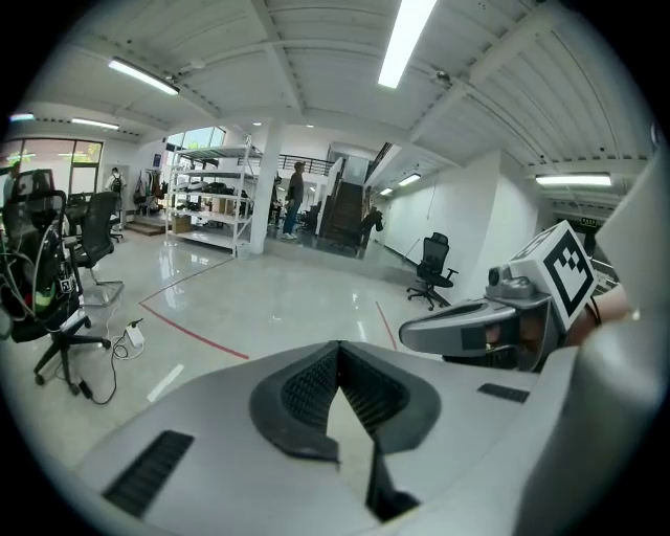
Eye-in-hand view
camera to the point at [274, 257] distance pls
Roughly is fine.

Approximately 2.9 meters

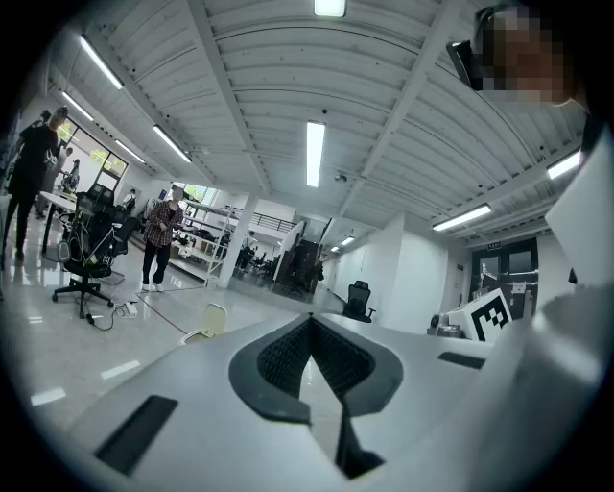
camera to the point at [402, 300] distance pls
Roughly is fine.

Approximately 2.4 meters

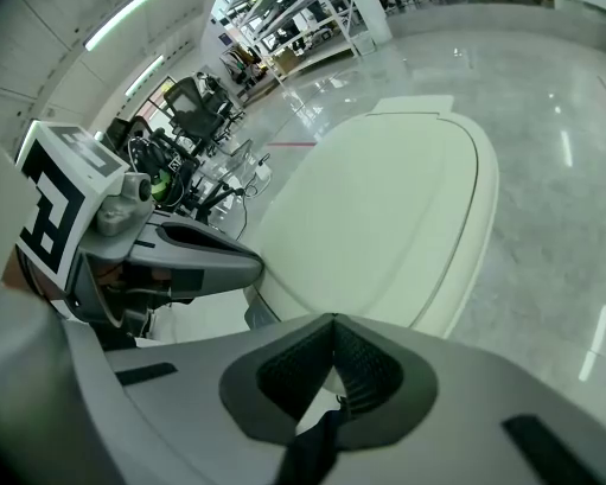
camera to the point at [291, 119] distance pls
Roughly is fine.

Approximately 1.5 meters

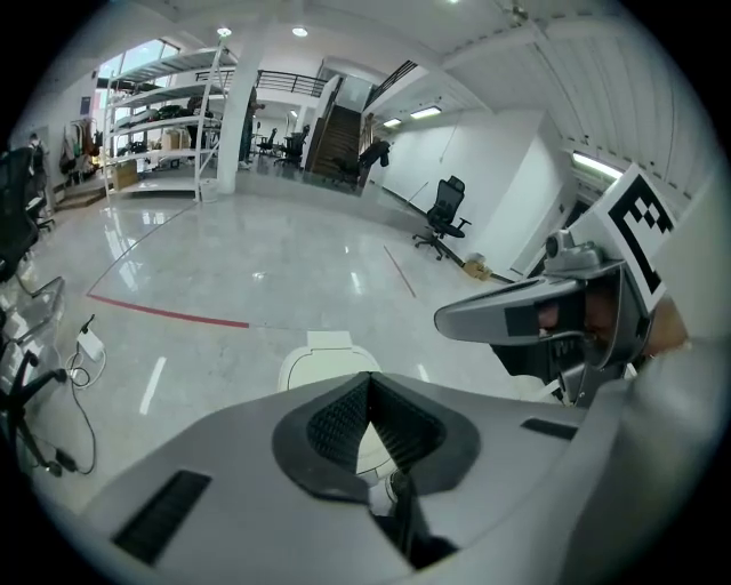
camera to the point at [378, 247] distance pls
Roughly is fine.

Approximately 1.9 meters

